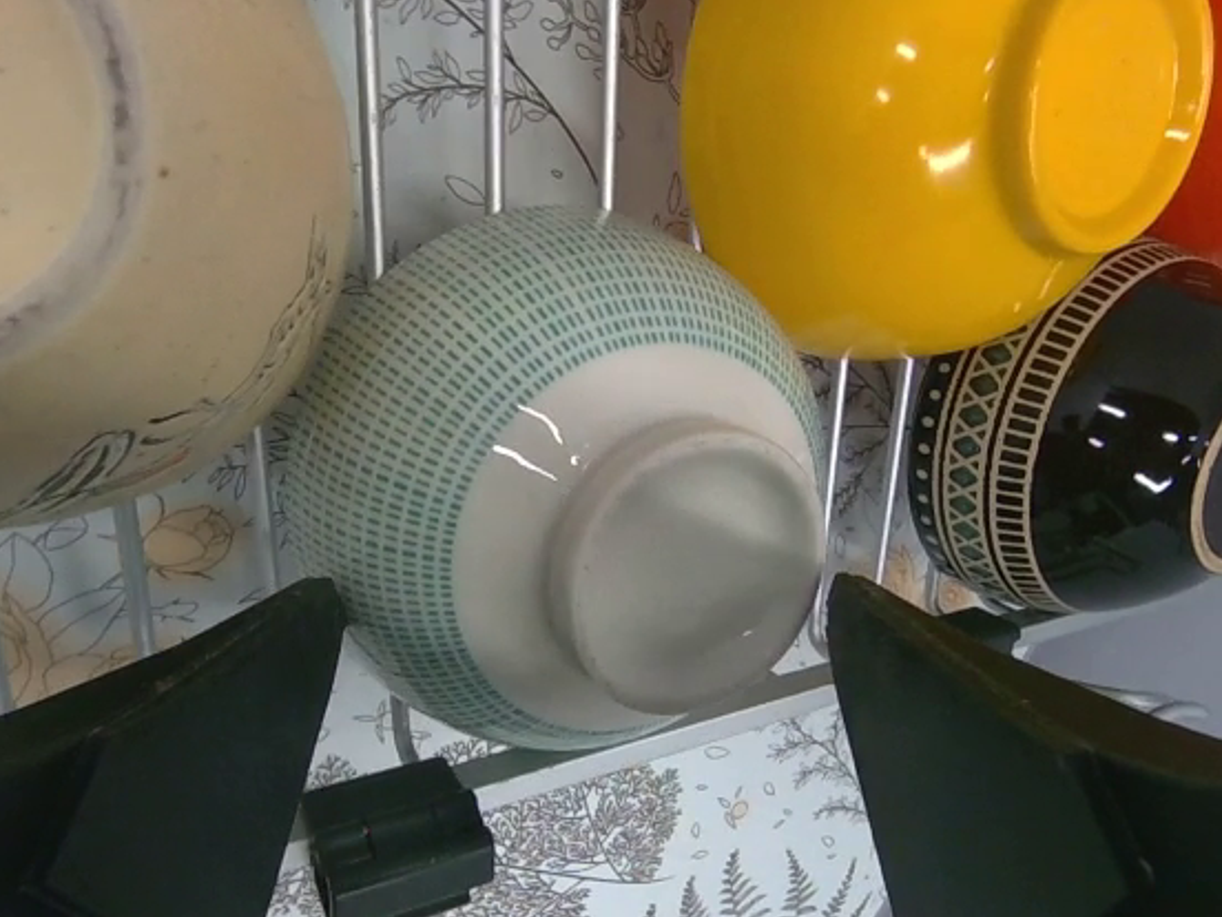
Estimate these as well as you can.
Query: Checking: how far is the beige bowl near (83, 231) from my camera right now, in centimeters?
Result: It's about 8.1 centimeters away.
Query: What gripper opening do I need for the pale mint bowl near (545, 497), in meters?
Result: Probably around 0.092 meters.
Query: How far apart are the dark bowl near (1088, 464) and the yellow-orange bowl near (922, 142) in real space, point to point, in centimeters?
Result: Around 10.1 centimeters, point to point.
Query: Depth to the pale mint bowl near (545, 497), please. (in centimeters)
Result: The pale mint bowl near (545, 497) sits about 13.1 centimeters away.
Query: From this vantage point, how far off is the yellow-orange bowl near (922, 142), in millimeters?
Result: The depth is 152 millimeters.
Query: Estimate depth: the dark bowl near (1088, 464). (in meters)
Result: About 0.209 meters from the camera.
